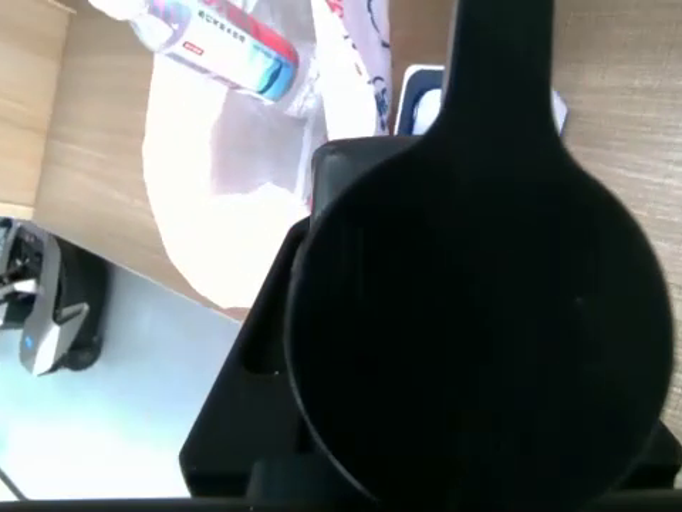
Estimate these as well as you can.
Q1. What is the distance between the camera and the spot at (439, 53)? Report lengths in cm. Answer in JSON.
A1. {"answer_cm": 34.8}

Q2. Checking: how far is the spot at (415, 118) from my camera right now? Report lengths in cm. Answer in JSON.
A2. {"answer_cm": 30.9}

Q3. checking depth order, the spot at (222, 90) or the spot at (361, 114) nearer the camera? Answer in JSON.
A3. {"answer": "spot at (361, 114)"}

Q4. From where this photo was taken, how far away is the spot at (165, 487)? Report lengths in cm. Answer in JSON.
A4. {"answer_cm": 153.9}

